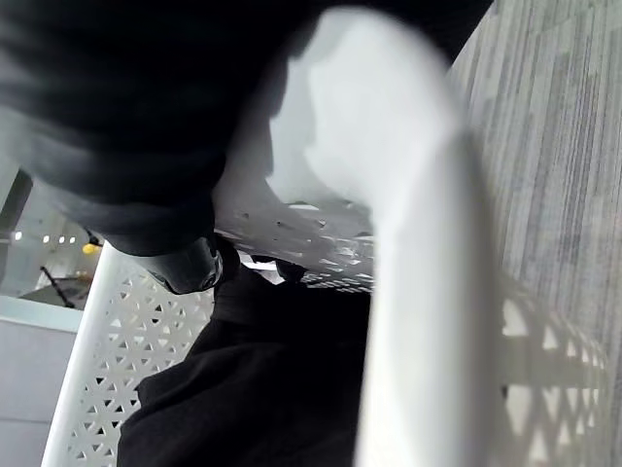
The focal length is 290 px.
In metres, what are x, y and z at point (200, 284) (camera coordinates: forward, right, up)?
(0.091, -0.032, -0.013)

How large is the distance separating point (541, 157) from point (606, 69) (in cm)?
18.4

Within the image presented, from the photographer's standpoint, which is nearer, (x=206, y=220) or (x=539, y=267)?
(x=206, y=220)

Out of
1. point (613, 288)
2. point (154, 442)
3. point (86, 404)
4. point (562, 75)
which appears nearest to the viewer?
point (154, 442)

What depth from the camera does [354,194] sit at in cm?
6.0

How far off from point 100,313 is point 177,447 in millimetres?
108

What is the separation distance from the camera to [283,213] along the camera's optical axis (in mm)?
79

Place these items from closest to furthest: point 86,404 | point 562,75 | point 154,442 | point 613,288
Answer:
point 154,442 → point 86,404 → point 613,288 → point 562,75

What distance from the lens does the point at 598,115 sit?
530mm

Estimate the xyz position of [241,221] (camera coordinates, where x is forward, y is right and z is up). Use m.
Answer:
(0.086, -0.018, 0.007)

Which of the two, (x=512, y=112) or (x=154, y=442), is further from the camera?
(x=512, y=112)

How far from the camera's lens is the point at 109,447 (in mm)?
188

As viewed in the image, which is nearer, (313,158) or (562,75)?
(313,158)

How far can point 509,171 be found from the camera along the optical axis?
2.137ft

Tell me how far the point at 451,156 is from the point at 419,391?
42 millimetres

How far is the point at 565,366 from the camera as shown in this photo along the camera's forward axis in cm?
8.8

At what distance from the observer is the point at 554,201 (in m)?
0.56

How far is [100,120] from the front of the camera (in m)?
0.04

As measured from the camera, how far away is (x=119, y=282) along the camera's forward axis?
0.650 ft

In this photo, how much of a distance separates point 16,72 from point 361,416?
15.9cm

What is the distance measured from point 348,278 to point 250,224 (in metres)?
0.06

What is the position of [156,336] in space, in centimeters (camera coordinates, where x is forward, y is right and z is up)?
(21.0, -10.5, -6.6)

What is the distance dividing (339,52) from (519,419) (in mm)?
85
